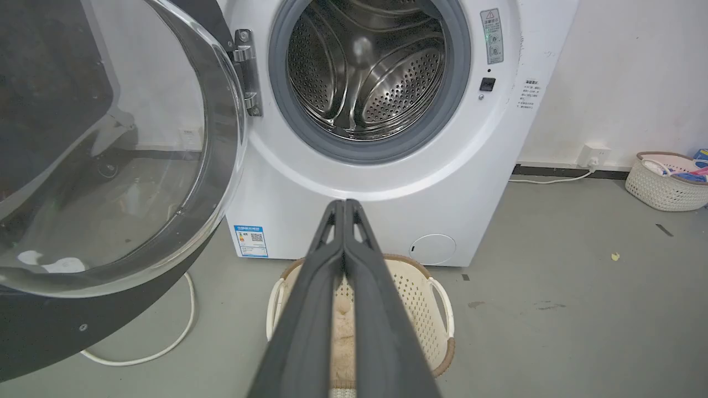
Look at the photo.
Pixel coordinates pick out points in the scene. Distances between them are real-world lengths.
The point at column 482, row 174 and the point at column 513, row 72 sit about 19 centimeters from each other.
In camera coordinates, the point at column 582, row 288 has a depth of 70 centimeters.
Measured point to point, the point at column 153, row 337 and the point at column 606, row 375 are 95 centimeters apart.
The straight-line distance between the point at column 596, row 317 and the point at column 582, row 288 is 9 centimeters.
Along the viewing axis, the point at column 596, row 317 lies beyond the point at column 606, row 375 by 11 centimeters.
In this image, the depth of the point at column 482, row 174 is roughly 54 centimeters.
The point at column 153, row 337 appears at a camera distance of 56 centimeters.
